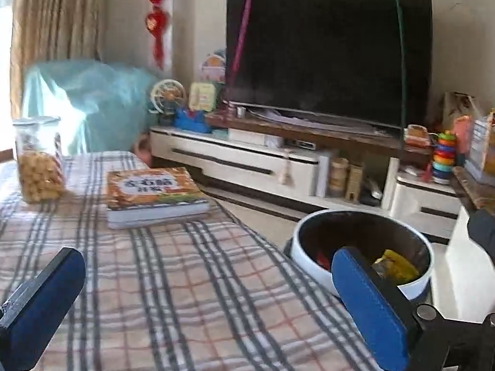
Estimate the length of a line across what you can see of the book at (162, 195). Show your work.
Actual span ≈ 15.9 cm
Opposite edges: (106, 200), (203, 193)
Apparent span = √((203 - 106)² + (200 - 193)²) = 97 px
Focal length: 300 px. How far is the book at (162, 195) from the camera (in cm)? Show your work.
Distance from the camera = focal length × actual span / apparent span = 300 × 15.9 / 97 = 49.2 cm
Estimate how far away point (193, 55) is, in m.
2.17
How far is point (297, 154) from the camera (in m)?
1.49
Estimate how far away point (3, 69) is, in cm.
207.2
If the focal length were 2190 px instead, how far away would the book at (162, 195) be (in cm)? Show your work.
Distance from the camera = focal length × actual span / apparent span = 2190 × 15.9 / 97 = 359.0 cm
